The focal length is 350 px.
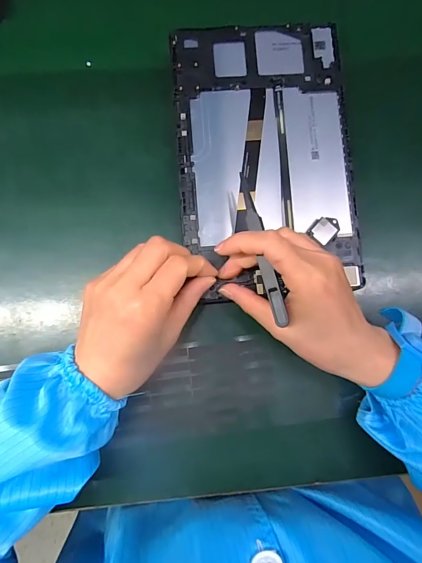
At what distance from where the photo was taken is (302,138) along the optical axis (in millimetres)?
310

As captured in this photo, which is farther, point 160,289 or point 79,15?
point 79,15

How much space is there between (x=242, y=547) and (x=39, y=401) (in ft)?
0.538

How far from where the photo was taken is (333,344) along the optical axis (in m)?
0.244

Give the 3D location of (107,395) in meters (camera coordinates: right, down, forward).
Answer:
(-0.074, 0.081, 0.248)

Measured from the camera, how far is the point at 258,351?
1.112 ft

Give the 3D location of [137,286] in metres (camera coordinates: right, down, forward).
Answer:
(-0.050, 0.003, 0.237)

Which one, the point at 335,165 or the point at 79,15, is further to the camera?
the point at 79,15

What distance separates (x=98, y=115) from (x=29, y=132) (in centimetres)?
6.5

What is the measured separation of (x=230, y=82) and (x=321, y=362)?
25.0 centimetres

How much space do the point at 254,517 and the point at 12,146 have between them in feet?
1.215

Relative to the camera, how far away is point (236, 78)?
31.2cm

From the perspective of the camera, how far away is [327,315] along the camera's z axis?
0.237m

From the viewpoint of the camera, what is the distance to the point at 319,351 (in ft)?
0.818

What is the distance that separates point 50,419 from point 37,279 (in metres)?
0.135

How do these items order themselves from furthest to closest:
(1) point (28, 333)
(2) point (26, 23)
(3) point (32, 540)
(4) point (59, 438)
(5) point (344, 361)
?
(3) point (32, 540) > (2) point (26, 23) > (1) point (28, 333) > (5) point (344, 361) > (4) point (59, 438)

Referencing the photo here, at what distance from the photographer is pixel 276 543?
0.231m

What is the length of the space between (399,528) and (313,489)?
72 millimetres

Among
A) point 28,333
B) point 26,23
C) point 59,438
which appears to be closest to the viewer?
point 59,438

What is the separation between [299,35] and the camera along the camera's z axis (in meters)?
0.318

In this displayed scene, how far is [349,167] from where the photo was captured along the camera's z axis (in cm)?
30.8

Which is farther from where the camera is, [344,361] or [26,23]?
[26,23]

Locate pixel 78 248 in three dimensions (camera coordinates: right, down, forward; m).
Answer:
(-0.121, -0.030, 0.318)
